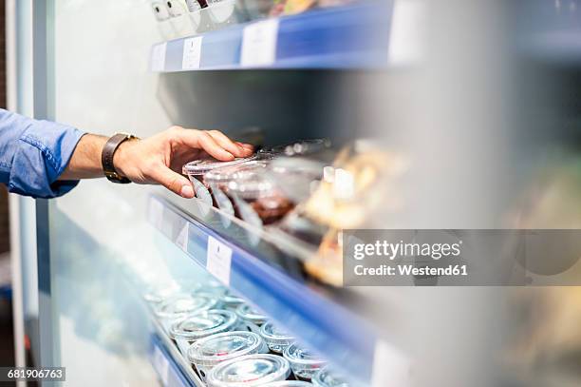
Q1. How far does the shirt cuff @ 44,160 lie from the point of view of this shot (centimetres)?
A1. ~118.4 cm.

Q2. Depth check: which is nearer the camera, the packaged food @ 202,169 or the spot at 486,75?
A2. The spot at 486,75.

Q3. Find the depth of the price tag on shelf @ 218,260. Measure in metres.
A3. ~0.994 m.

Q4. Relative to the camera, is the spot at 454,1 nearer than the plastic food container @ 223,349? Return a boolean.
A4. True

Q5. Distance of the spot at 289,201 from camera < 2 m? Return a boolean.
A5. True

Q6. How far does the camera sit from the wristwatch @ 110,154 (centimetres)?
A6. ~116.0 cm.

